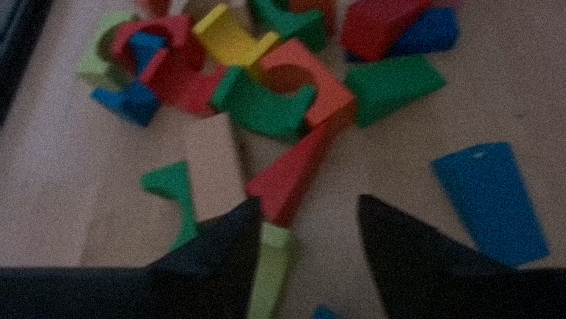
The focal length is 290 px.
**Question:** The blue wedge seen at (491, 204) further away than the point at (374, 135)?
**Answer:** No

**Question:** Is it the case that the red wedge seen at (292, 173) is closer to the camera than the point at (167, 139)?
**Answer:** Yes

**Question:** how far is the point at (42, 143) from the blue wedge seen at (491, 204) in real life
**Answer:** Approximately 0.315 m

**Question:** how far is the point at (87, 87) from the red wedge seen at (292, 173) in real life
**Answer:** Approximately 0.209 m

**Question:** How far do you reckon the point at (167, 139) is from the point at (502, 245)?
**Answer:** Approximately 0.214 m

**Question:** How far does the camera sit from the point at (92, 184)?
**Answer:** Approximately 0.207 m

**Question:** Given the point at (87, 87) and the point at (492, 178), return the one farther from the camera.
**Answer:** The point at (87, 87)

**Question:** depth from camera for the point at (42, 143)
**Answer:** Approximately 0.230 m

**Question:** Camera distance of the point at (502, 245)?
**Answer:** Approximately 0.140 m

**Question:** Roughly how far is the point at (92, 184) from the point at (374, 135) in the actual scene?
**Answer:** Approximately 0.202 m

